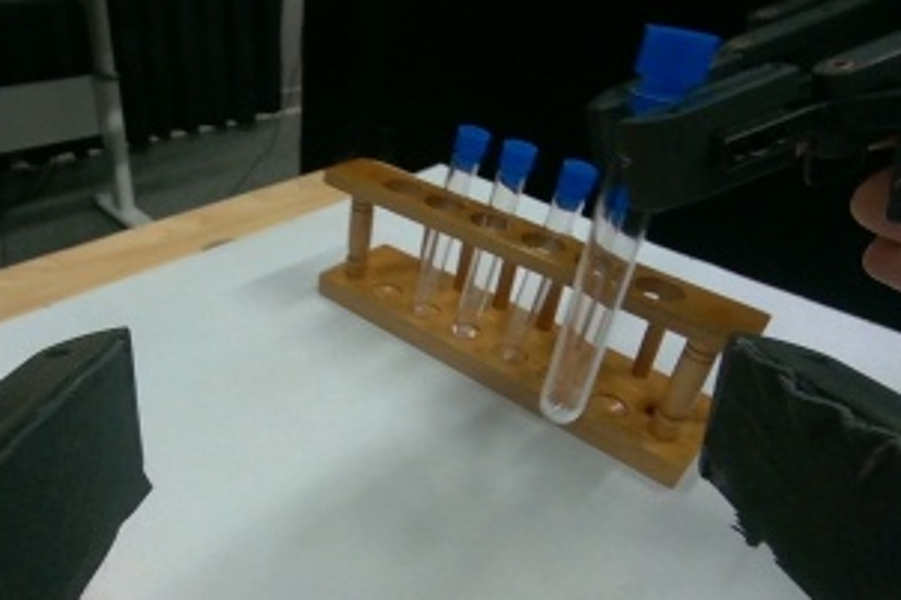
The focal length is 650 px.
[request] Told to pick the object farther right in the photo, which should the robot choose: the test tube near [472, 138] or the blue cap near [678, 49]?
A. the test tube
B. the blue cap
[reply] B
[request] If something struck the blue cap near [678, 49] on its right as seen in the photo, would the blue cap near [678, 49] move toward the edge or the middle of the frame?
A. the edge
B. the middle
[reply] B
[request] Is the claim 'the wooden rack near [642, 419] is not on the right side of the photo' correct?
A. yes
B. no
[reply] B
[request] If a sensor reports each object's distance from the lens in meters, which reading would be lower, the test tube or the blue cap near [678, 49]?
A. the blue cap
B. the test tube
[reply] A
